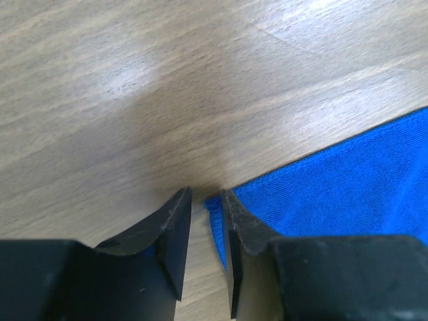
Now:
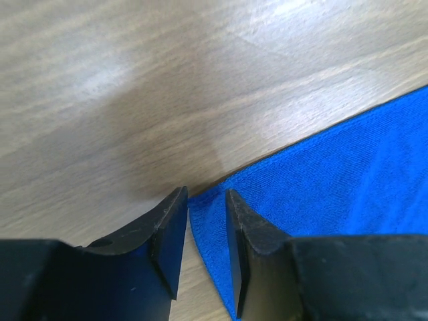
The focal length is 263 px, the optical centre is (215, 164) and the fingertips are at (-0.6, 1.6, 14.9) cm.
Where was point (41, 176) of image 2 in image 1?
[65, 176]
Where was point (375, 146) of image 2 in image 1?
[415, 152]
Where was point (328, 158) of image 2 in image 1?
[362, 165]
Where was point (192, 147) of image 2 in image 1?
[217, 150]
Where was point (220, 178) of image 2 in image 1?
[244, 183]
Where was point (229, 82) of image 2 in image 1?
[258, 82]
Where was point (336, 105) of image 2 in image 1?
[373, 107]
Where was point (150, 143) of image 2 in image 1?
[173, 144]
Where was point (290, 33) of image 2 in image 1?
[326, 29]
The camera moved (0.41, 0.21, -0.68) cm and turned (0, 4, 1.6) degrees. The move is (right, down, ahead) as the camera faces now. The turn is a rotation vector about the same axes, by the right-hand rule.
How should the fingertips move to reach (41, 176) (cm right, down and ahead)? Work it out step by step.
In image 1: (65, 176)
Lens distortion: small
Corrected for the turn = (65, 176) rotated by (0, -4, -1.6) degrees = (40, 181)
Parallax in y = 181 - 176 = 5 px, too small to triangulate
Estimated depth ≈ 13.9 cm
Right of the camera = (x - centre x) · depth / focal length = (41 - 215) · 13.9 / 263 = -9.2 cm
Down from the camera = (y - centre y) · depth / focal length = (176 - 164) · 13.9 / 263 = 0.6 cm
From the fingertips = (right, down, depth) - fingertips = (-9.2, 0.6, 13.9) - (-0.6, 1.6, 14.9) = (-8.6, -1.0, -1.0) cm
Would closing now pinch that exact spot? no
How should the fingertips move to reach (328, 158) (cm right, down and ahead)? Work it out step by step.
In image 1: (362, 165)
Lens distortion: small
Corrected for the turn = (362, 165) rotated by (0, -4, -1.6) degrees = (339, 161)
Parallax in x = 339 - 328 = 11 px
Pixels from centre = 339 - 215 = 124 px
Depth = (focal length · move right - pixels from centre · move ahead) / parallax = (263 · 0.41 - 124 · (-0.68)) / 11 = (107.83 - (-84.32)) / 11 = 192.15 / 11 = 17.5 cm
Right of the camera = (x - centre x) · depth / focal length = (328 - 215) · 17.5 / 263 = 7.5 cm
Down from the camera = (y - centre y) · depth / focal length = (158 - 164) · 17.5 / 263 = -0.4 cm
From the fingertips = (right, down, depth) - fingertips = (7.5, -0.4, 17.5) - (-0.6, 1.6, 14.9) = (8.1, -2.0, 2.6) cm
Would closing now pinch that exact spot? no
